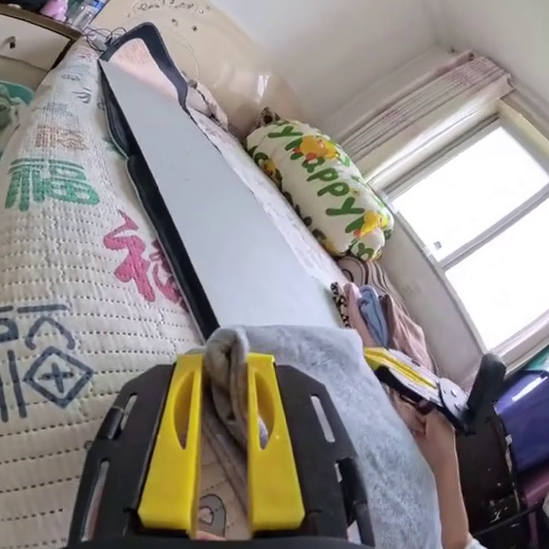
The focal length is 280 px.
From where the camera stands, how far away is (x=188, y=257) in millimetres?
277

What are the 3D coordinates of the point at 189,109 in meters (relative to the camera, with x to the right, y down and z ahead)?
(-0.394, -0.887, 1.328)

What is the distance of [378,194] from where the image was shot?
214.8 cm

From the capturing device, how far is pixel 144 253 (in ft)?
0.82

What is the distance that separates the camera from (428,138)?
6.595 feet

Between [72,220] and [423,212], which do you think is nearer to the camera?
[72,220]

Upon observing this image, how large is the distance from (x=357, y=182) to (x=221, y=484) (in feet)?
5.83

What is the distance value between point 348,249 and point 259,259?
132.1cm

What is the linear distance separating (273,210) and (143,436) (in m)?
0.97

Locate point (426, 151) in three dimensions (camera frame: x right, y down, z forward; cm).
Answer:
(127.5, -107.2, 213.2)

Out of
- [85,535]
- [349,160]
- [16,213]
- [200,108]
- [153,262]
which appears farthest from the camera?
[349,160]

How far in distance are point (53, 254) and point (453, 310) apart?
2075mm

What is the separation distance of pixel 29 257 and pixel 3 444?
0.429ft

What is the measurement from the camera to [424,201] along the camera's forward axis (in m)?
2.18

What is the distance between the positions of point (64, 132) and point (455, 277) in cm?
231.2

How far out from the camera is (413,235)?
1985 millimetres

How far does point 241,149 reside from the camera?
5.398 ft

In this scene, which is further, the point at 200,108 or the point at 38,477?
the point at 200,108

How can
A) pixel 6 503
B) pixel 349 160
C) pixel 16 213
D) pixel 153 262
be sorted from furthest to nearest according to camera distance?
pixel 349 160
pixel 153 262
pixel 16 213
pixel 6 503

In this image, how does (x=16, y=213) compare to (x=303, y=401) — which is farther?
(x=16, y=213)

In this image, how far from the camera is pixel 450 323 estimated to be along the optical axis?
169.2 centimetres

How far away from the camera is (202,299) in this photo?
0.829 feet

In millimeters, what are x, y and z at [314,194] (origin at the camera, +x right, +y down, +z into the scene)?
(235, -466, 1637)
